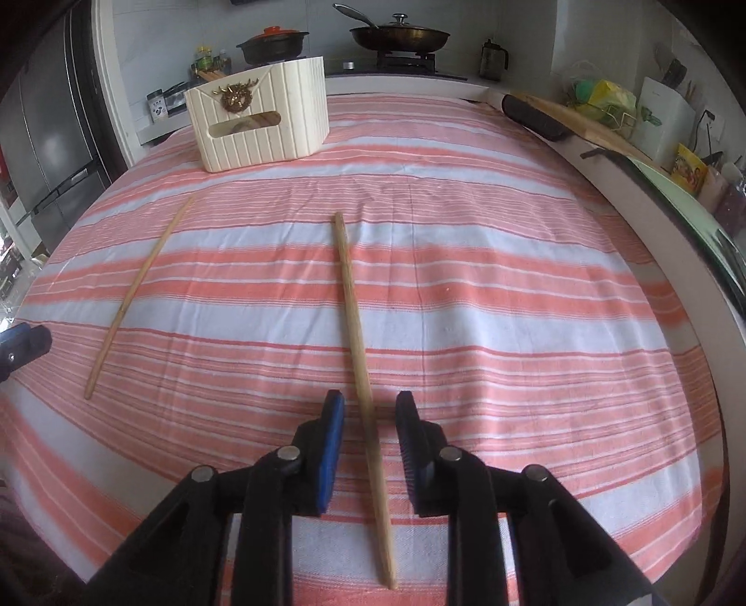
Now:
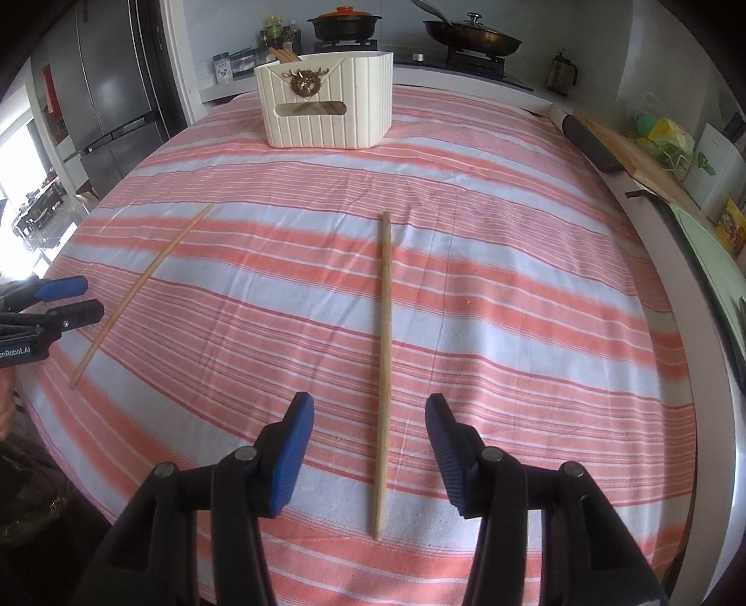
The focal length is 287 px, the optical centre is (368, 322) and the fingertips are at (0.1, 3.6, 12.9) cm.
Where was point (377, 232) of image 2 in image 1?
[331, 235]
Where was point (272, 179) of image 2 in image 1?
[212, 202]
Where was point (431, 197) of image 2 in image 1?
[383, 190]
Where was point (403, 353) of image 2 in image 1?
[385, 361]
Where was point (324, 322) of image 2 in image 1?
[286, 343]
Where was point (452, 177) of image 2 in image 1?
[401, 169]
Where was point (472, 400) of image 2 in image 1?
[478, 398]
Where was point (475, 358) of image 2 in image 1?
[470, 350]
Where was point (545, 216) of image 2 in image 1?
[506, 190]
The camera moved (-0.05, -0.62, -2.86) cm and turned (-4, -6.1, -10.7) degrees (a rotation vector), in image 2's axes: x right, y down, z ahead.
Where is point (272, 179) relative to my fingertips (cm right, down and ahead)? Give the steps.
In image 1: (212, 202)
Lens distortion: too large to triangulate
Estimated depth ≈ 27.4 cm
Right of the camera ≈ -10.5 cm
Down from the camera ≈ -15.7 cm
Offset = (right, down, depth) - fingertips = (-10.5, -15.7, 27.4) - (0.1, 3.6, 12.9) = (-10.6, -19.3, 14.5) cm
Between the fingers? no
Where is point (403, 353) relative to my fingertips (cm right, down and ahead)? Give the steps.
In image 1: (385, 361)
Lens distortion: small
Corrected for the turn = (385, 361) rotated by (4, 6.1, 10.7) degrees = (410, 346)
Parallax in x = 410 - 403 = 7 px, too small to triangulate
Estimated depth ≈ 16.9 cm
Right of the camera = (x - centre x) × depth / focal length = (403 - 368) × 16.9 / 287 = 2.1 cm
Down from the camera = (y - centre y) × depth / focal length = (353 - 322) × 16.9 / 287 = 1.8 cm
Offset = (right, down, depth) - fingertips = (2.1, 1.8, 16.9) - (0.1, 3.6, 12.9) = (2.0, -1.8, 4.0) cm
Between the fingers? no
